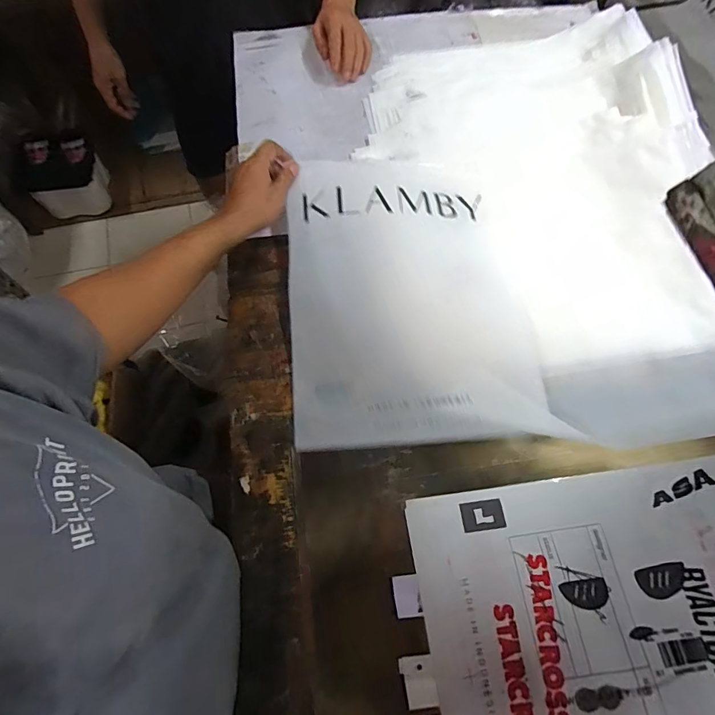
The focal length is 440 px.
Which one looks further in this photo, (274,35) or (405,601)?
(274,35)

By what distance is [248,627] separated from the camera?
1.462ft

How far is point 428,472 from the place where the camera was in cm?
50.6

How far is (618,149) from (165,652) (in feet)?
2.645

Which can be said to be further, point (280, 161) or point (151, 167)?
point (151, 167)

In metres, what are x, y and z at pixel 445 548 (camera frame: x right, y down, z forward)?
(0.095, 0.207, 0.474)

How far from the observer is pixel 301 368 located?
20.98 inches

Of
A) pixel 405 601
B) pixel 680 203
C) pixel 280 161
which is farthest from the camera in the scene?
pixel 280 161

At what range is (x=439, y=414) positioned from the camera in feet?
1.699

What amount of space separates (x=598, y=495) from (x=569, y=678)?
0.606 ft

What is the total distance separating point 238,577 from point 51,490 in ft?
0.845

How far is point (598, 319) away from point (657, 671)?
39.2cm

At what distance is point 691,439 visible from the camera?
525mm

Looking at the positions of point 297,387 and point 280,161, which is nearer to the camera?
point 297,387

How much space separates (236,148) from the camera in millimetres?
704

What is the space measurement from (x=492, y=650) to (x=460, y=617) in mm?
41

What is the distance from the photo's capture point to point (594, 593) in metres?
0.458

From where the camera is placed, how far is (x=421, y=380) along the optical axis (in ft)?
1.730

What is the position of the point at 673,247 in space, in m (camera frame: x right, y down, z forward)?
(0.436, -0.152, 0.604)

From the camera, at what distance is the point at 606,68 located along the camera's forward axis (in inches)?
27.85

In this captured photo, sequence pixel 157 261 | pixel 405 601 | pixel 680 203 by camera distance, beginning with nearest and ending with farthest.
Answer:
pixel 680 203
pixel 405 601
pixel 157 261

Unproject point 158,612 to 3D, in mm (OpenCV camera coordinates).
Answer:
(-142, 182, 314)

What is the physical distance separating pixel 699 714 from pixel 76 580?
0.556 metres
